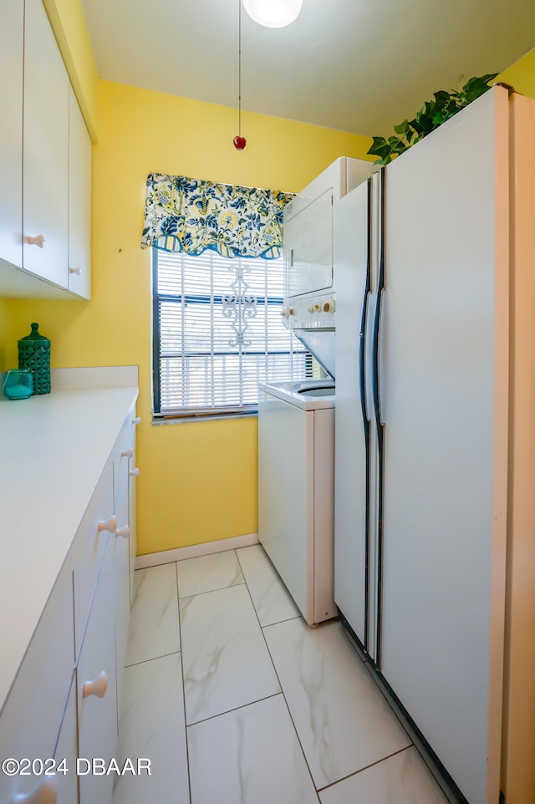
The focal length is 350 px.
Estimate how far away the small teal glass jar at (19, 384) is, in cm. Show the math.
Edge pixels: (18, 368), (18, 400)
Actual size ≈ 14.3 cm
Apparent size = 400 - 368 = 32 px
Distance from the camera = focal length × actual size / apparent size = 350 × 14.3 / 32 = 156.4 cm
